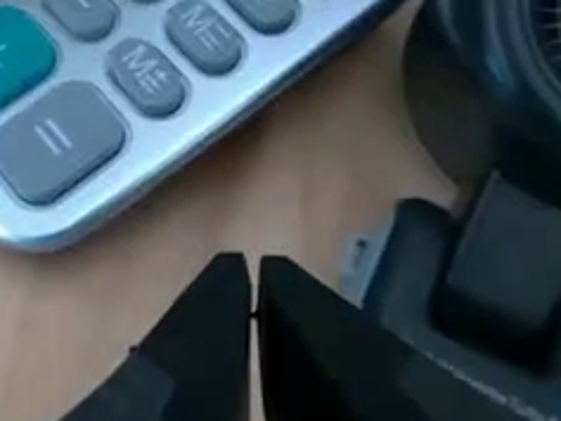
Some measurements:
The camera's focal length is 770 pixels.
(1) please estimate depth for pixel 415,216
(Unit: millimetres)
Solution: It's roughly 135 millimetres from the lens.
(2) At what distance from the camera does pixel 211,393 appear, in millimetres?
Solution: It's roughly 67 millimetres from the lens.
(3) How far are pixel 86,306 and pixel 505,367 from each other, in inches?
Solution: approx 2.8 inches
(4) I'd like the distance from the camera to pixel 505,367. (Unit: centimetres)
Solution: Roughly 12.4 centimetres.
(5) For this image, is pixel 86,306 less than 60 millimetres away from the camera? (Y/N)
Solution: N.
